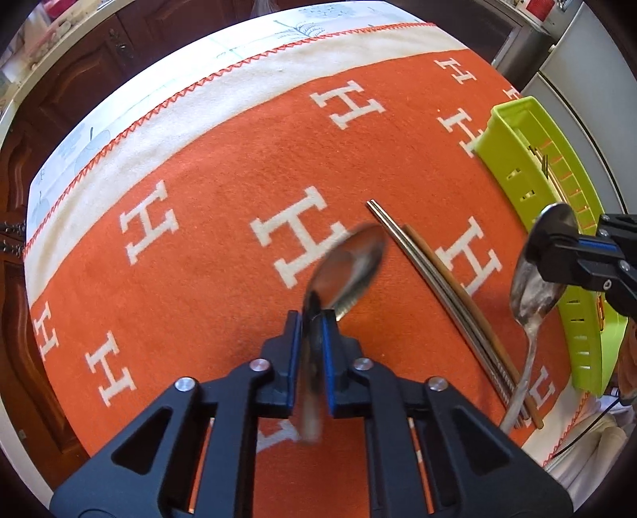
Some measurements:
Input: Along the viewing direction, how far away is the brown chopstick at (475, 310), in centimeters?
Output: About 13.0cm
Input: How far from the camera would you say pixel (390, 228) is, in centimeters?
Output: About 14.3cm
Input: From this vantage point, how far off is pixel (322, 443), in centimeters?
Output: About 11.3cm
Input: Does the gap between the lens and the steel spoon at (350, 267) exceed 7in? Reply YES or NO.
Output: NO
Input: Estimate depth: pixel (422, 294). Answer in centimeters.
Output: About 13.5cm
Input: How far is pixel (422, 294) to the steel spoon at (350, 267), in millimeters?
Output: About 49mm
